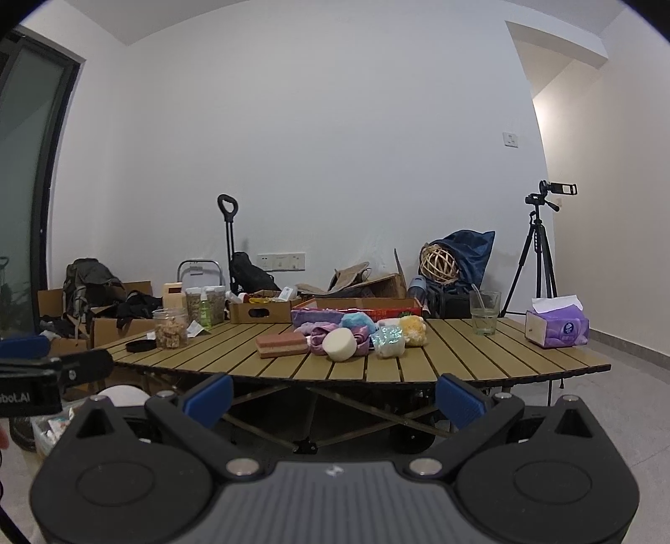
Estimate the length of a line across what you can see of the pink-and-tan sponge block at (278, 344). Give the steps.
Actual span ≈ 10.3 cm
Opposite edges: (256, 347), (306, 342)
Span in pixels = √((306 − 256)² + (347 − 342)²) = 50 px
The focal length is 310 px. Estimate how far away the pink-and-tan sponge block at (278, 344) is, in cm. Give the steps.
Depth = focal length × actual span / span in pixels = 310 × 10.3 / 50 = 63.9 cm
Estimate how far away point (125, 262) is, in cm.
167.0
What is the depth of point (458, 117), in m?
1.398
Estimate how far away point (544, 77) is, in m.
2.080
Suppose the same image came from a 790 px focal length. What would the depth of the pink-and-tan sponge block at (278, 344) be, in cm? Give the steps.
Depth = focal length × actual span / span in pixels = 790 × 10.3 / 50 = 162.7 cm
